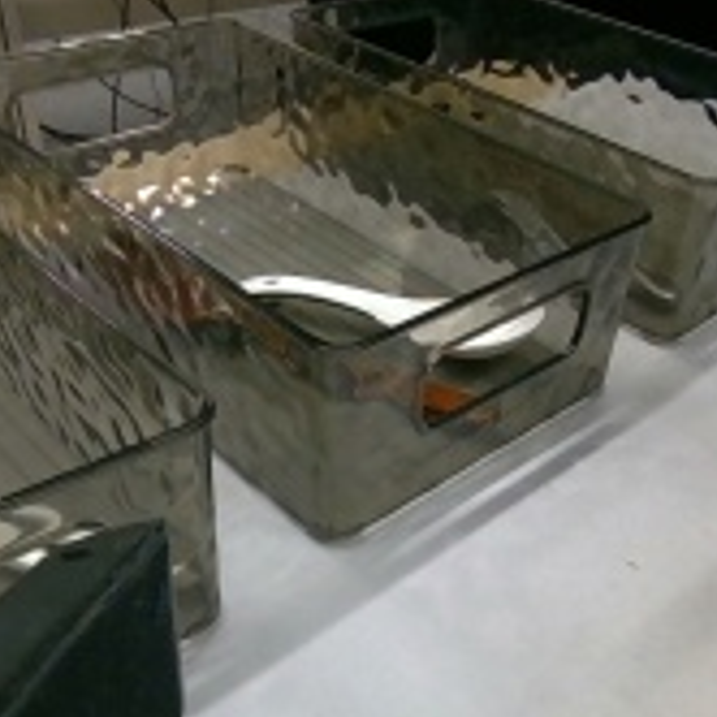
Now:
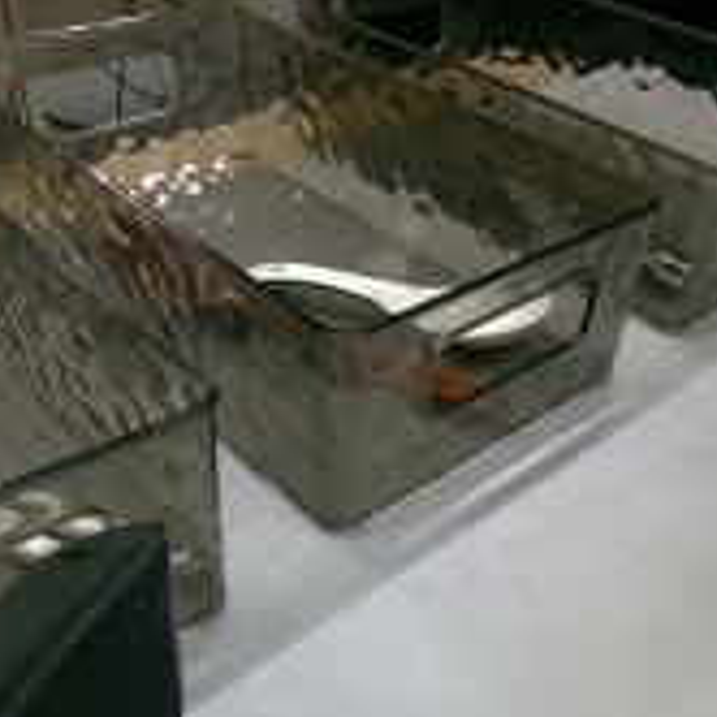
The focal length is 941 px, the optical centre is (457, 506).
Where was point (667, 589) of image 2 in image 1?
[659, 599]
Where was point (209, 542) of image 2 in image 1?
[204, 554]
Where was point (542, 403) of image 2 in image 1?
[534, 415]
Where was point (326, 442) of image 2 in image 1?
[320, 454]
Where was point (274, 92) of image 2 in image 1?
[268, 106]
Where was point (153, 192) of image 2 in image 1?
[148, 205]
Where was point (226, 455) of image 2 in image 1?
[222, 468]
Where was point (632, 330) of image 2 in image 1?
[624, 342]
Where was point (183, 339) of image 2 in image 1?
[178, 352]
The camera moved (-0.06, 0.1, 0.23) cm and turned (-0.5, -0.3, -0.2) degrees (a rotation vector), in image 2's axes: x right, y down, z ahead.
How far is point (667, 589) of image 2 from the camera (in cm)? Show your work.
Same point in image 1: (659, 599)
Lens distortion: small
Without the rotation = (659, 599) rotated by (0.5, 0.3, 0.2) degrees = (664, 592)
Disparity in x = 664 - 667 = -3 px, too small to triangulate
Depth by eye ≈ 30.1 cm
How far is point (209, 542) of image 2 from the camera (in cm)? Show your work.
Same point in image 1: (204, 554)
Lens distortion: small
Without the rotation = (204, 554) rotated by (0.5, 0.3, 0.2) degrees = (209, 545)
Disparity in y = 545 - 542 = 3 px, too small to triangulate
Depth by eye ≈ 25.4 cm
